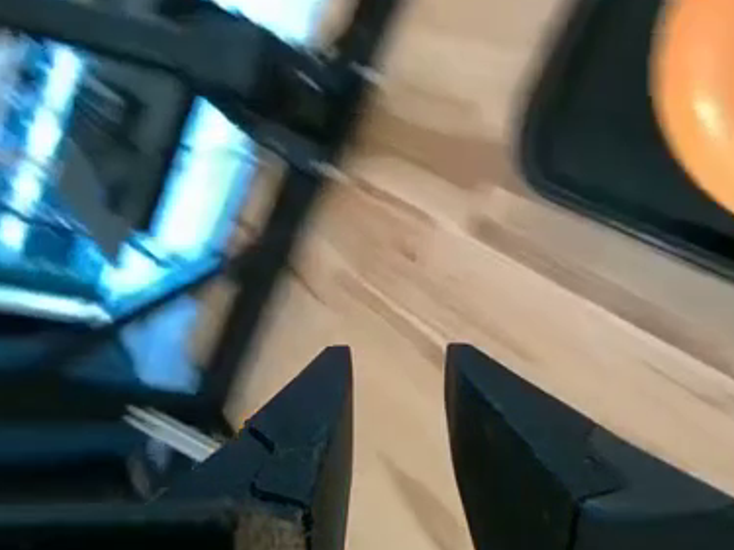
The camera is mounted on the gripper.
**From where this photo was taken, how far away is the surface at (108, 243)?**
102.3 cm

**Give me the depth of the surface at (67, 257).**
340.3 cm

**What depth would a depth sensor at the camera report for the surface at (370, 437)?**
54.9 cm

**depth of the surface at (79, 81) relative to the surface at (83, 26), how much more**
67.9 cm

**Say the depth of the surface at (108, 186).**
100.9 cm

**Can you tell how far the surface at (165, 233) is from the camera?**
101.1 cm

